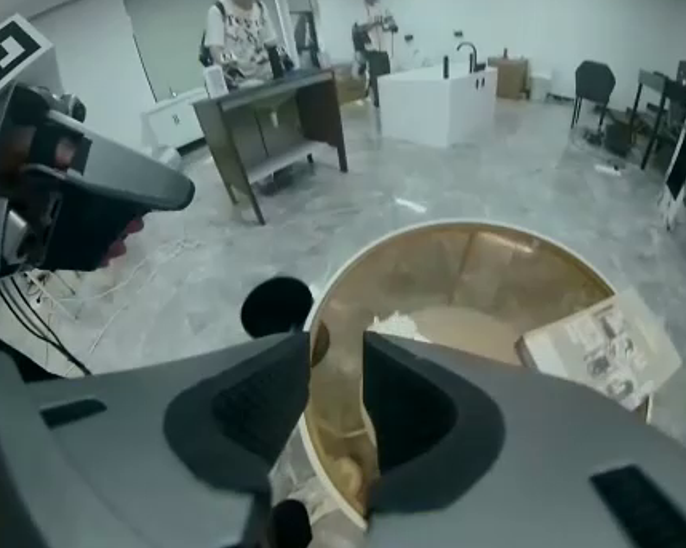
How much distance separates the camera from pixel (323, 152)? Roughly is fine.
Roughly 193cm.
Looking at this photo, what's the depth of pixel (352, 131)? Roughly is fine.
Roughly 223cm.
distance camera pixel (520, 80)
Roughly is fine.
Roughly 246cm.
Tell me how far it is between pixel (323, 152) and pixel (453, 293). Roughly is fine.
Roughly 178cm.
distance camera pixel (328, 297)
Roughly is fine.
Roughly 45cm.
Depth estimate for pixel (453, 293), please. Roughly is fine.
Roughly 63cm.
